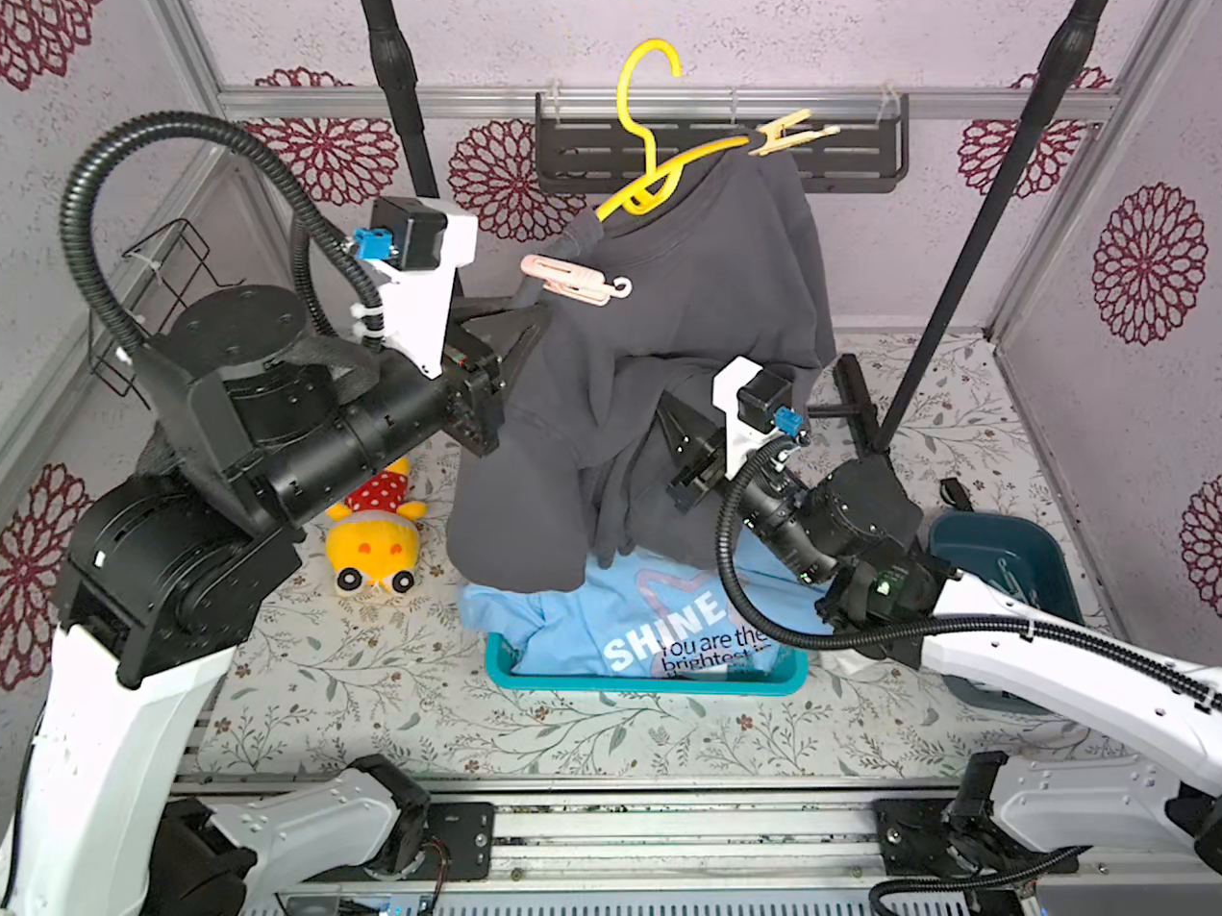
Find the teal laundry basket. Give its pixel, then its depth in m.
(787, 685), 0.763 m
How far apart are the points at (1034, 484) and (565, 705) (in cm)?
73.4
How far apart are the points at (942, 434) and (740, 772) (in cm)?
59.7
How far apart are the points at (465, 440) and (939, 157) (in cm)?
91.2
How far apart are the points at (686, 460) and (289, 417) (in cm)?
32.2
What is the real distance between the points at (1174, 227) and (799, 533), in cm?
73.1
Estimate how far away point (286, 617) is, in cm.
91.8
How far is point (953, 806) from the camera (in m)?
0.68
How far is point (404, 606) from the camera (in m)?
0.93
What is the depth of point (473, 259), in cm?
39.0
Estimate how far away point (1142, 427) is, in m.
0.95
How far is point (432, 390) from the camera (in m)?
0.43
